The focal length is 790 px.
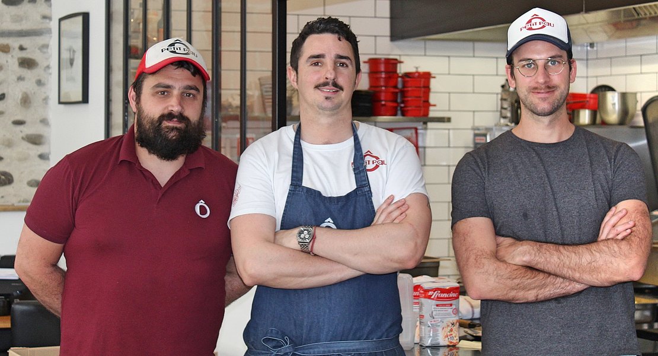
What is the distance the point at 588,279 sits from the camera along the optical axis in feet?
6.81

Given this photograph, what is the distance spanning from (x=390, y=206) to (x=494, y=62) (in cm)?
428

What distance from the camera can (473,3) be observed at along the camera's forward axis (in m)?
5.18

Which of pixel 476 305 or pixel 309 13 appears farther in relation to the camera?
pixel 309 13

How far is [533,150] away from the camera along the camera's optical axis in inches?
88.5

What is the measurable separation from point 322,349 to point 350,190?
430 mm

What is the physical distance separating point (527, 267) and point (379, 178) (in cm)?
47

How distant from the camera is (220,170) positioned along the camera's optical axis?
92.0 inches

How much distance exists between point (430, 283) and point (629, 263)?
810 mm

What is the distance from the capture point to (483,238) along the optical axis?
2188 mm

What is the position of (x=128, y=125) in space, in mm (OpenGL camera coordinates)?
(-1126, 295, -4441)

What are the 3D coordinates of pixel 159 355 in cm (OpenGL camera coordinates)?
(-45, -47, -211)

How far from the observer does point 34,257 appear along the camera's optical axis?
2.22 m

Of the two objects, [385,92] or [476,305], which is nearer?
[476,305]

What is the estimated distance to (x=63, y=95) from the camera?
16.9 ft

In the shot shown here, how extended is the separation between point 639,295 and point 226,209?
1.75 m

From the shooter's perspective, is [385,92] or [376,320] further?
[385,92]

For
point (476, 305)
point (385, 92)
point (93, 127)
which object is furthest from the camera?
point (385, 92)

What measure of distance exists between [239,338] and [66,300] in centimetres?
110

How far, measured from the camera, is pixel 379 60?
5727mm

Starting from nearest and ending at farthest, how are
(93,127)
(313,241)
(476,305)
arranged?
1. (313,241)
2. (476,305)
3. (93,127)

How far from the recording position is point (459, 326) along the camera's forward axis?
3.01m

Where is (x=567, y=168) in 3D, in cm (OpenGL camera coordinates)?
(67, 3, -221)
